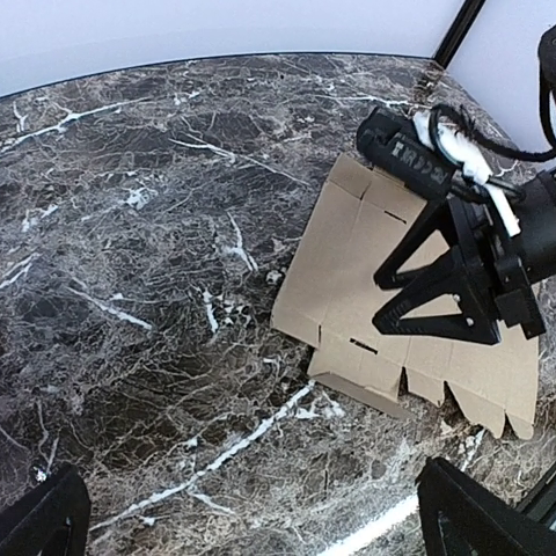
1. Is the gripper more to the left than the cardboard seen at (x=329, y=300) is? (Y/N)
Y
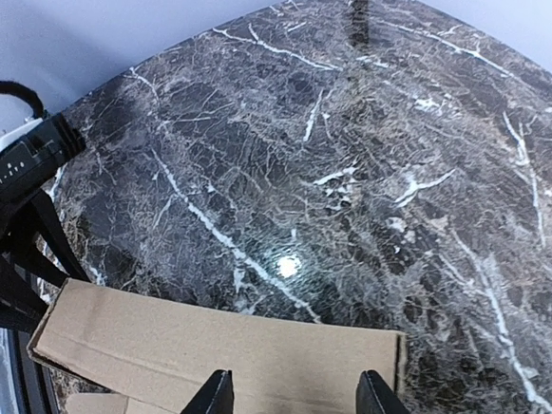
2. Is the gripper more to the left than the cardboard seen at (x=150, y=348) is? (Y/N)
N
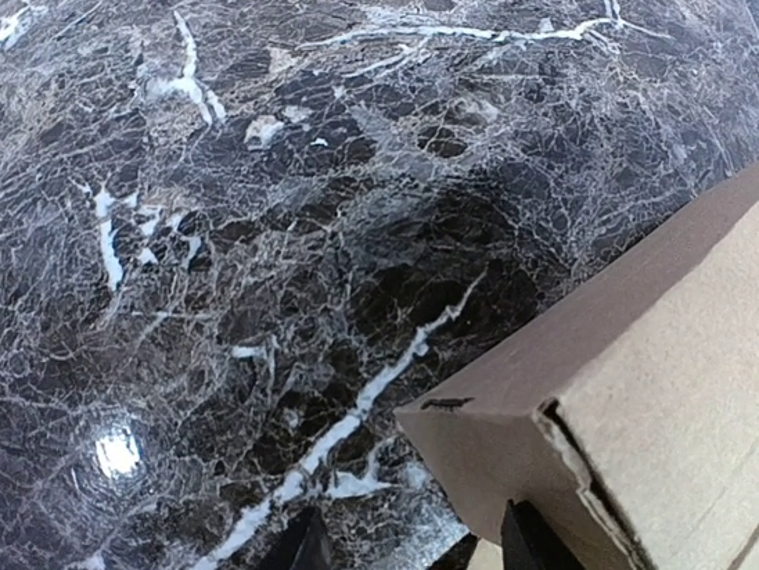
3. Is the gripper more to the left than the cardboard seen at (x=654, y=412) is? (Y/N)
Y
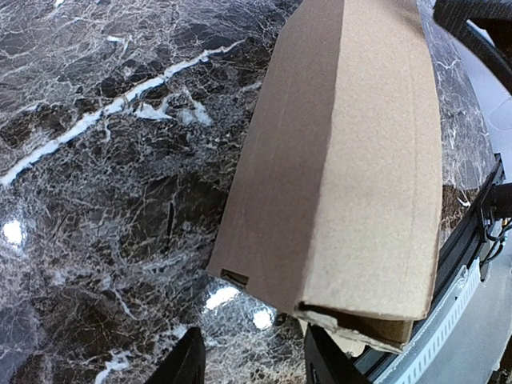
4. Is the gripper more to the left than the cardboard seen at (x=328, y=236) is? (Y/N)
Y
